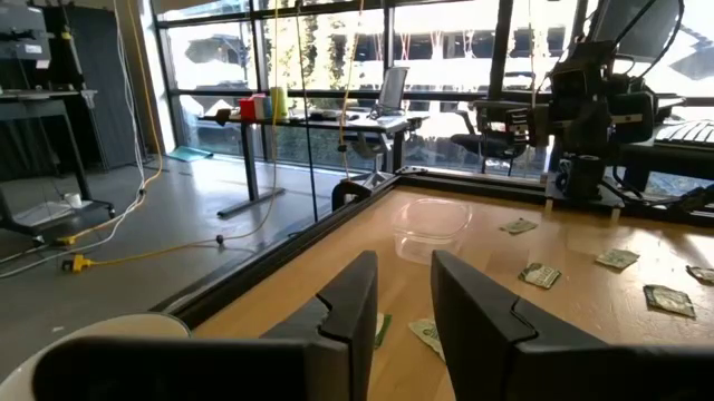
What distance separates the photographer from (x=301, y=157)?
3.56 meters

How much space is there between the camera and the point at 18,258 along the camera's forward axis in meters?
2.05

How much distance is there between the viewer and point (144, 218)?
261.1 cm

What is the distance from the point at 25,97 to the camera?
7.744ft

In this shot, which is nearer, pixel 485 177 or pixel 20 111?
pixel 485 177

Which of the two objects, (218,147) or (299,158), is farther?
(218,147)

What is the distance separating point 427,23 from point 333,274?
289.5 centimetres

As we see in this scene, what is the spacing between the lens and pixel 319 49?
3.30 metres

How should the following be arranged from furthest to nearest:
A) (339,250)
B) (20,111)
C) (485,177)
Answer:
(20,111), (485,177), (339,250)

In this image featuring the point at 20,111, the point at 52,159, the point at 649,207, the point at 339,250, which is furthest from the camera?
the point at 52,159

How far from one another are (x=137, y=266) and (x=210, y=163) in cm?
232.2

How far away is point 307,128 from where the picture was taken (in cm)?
208.4

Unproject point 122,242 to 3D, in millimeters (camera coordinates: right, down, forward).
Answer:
(-1501, 240, 2256)

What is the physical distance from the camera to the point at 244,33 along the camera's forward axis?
3570mm

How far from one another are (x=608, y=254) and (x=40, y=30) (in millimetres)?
3416

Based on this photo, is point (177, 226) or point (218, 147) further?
point (218, 147)

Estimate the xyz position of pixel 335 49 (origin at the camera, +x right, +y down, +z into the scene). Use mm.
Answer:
(-227, -1396, 3248)

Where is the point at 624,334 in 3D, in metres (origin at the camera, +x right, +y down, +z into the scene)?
(0.262, 0.130, 0.355)

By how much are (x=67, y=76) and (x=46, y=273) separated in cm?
167.5

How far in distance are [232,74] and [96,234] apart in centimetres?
214.9

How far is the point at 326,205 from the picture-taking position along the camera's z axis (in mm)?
2786

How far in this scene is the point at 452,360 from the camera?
0.276 ft

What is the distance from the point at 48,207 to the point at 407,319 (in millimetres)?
3128
